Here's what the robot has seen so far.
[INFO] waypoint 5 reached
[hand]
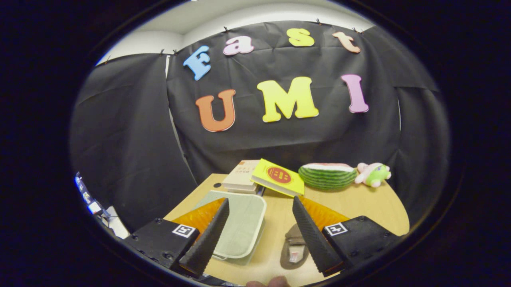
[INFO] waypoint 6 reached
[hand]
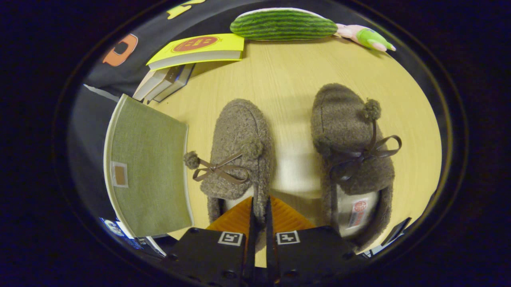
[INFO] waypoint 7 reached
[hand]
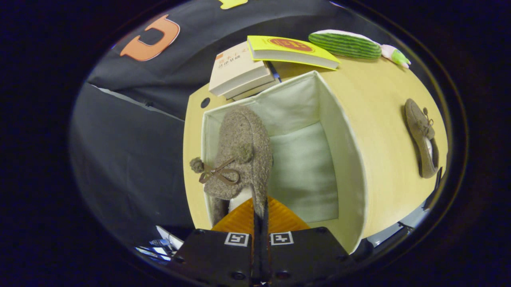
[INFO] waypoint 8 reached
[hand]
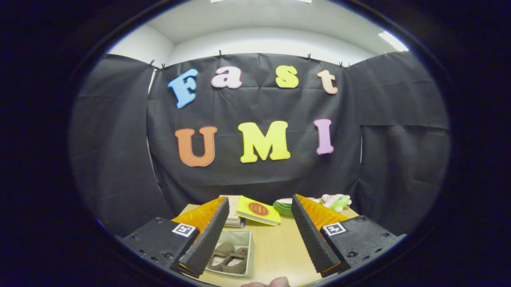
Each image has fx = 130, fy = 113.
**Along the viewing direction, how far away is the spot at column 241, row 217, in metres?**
about 0.600 metres

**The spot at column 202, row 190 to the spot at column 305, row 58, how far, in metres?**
about 1.479 metres

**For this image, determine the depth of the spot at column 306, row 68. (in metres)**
about 0.823 metres

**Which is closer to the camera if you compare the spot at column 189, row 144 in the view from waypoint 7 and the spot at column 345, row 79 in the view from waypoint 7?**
the spot at column 345, row 79 in the view from waypoint 7

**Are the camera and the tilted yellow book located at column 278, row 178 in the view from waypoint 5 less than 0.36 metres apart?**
no

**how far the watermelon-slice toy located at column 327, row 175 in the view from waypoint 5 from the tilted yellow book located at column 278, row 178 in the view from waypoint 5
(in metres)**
about 0.229 metres

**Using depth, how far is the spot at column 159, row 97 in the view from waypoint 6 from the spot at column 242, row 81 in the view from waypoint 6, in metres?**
about 0.352 metres

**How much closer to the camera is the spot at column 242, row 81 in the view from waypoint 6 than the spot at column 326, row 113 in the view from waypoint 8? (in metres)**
0.625 metres

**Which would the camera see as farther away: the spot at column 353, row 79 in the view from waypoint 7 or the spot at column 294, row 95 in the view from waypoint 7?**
the spot at column 353, row 79 in the view from waypoint 7

